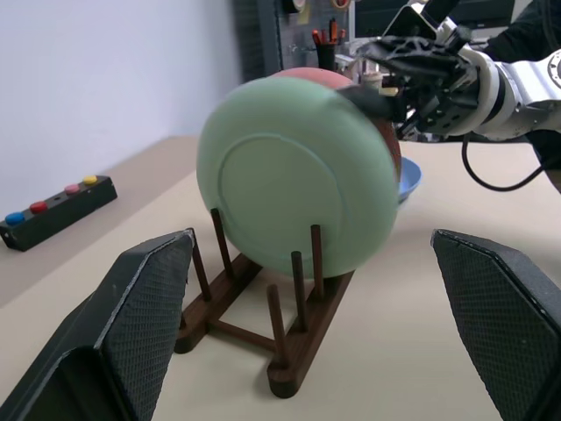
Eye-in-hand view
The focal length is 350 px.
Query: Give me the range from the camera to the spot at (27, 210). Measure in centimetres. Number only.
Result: 50
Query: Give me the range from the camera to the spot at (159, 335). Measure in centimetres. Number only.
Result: 8
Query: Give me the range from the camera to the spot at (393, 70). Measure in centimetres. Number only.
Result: 23
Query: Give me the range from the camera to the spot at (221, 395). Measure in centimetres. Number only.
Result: 25
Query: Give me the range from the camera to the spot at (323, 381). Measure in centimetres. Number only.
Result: 26
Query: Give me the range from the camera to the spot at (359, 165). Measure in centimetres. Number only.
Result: 25
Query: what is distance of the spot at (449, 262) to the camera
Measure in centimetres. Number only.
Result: 9
